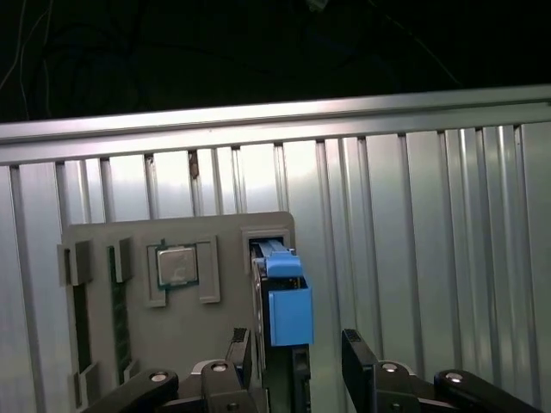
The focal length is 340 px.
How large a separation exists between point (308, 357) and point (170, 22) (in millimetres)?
1150

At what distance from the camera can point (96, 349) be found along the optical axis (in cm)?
30.2

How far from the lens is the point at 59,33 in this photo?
40.97 inches

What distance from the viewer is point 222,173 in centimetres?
31.5

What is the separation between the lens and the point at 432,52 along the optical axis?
1.08 meters

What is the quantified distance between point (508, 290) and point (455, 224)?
87mm

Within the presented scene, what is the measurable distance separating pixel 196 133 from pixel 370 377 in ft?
0.85

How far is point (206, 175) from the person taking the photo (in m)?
0.31

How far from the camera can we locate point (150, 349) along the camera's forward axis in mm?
305

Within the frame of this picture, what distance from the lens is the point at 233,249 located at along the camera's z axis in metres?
0.31

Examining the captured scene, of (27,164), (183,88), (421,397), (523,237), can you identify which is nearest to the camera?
(421,397)

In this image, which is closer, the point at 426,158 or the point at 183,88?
the point at 426,158

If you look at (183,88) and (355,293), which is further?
(183,88)

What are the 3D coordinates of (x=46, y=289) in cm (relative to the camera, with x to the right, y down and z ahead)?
(-20.8, 7.1, 30.6)

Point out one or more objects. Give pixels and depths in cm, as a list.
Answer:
- processor chip (176, 266): 29.6 cm
- grey holder plate (225, 323): 30.8 cm
- ribbed metal table (413, 259): 32.8 cm
- disk (288, 314): 15.9 cm

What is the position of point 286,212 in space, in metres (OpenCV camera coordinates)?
(0.010, 0.001, 0.316)

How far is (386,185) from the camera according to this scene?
326mm
